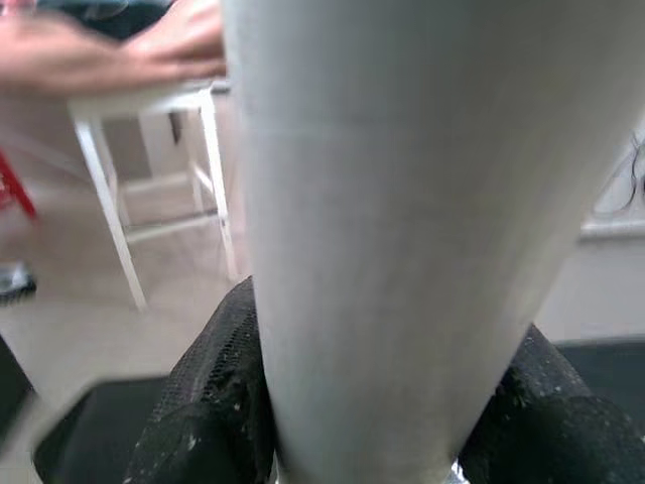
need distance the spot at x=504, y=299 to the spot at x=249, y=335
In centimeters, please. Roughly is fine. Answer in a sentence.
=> The actual distance between the spot at x=504, y=299 and the spot at x=249, y=335 is close to 4 cm.
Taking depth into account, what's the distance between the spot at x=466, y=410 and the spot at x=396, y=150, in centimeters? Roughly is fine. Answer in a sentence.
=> A string stretched from the spot at x=466, y=410 to the spot at x=396, y=150 would measure 4 cm.
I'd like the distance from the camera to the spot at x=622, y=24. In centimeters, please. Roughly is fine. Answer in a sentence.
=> Seen from the camera, the spot at x=622, y=24 lies at a depth of 4 cm.
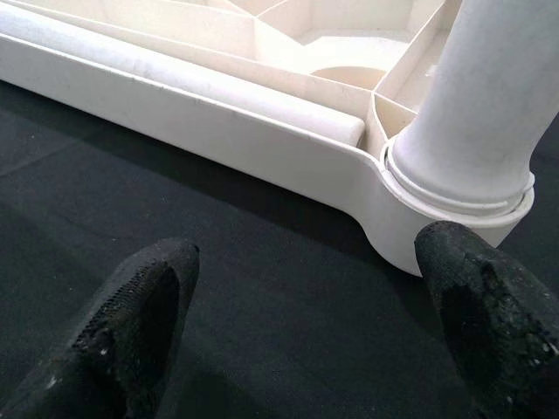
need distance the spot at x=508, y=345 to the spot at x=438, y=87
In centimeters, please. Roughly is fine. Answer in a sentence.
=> The actual distance between the spot at x=508, y=345 and the spot at x=438, y=87 is close to 7 cm.
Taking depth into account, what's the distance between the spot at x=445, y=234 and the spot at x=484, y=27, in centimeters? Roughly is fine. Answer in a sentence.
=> A string stretched from the spot at x=445, y=234 to the spot at x=484, y=27 would measure 5 cm.
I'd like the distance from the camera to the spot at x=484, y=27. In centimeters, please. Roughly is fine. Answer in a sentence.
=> Seen from the camera, the spot at x=484, y=27 lies at a depth of 8 cm.
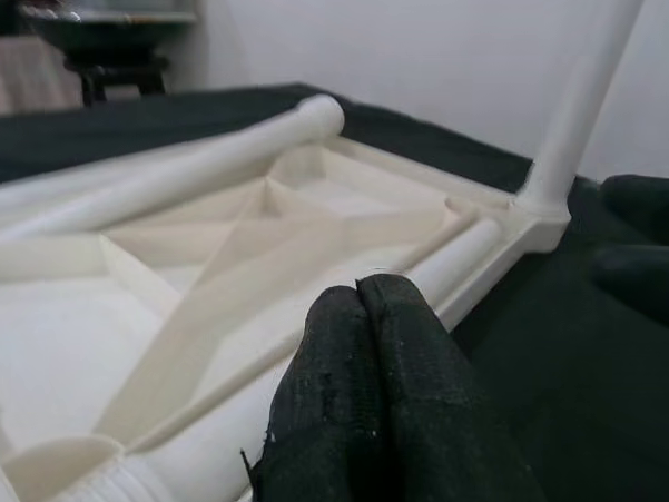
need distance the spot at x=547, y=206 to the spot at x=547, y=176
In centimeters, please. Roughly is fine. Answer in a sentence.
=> The actual distance between the spot at x=547, y=206 and the spot at x=547, y=176 is close to 3 cm.
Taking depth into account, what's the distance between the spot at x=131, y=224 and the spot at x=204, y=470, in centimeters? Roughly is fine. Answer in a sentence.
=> A string stretched from the spot at x=131, y=224 to the spot at x=204, y=470 would measure 25 cm.
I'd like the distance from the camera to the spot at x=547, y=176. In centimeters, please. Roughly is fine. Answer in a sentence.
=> Seen from the camera, the spot at x=547, y=176 lies at a depth of 42 cm.
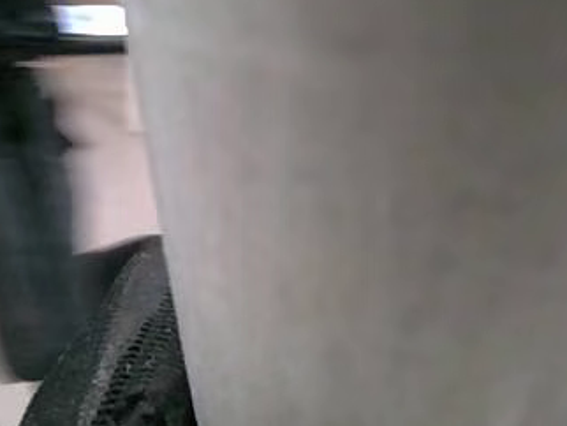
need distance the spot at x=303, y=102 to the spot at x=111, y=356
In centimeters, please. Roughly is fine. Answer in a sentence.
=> The actual distance between the spot at x=303, y=102 and the spot at x=111, y=356 is close to 3 cm.
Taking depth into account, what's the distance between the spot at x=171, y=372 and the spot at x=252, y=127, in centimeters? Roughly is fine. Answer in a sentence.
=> A string stretched from the spot at x=171, y=372 to the spot at x=252, y=127 would measure 3 cm.
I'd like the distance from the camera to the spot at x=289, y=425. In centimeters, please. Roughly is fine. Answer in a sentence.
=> Seen from the camera, the spot at x=289, y=425 lies at a depth of 6 cm.
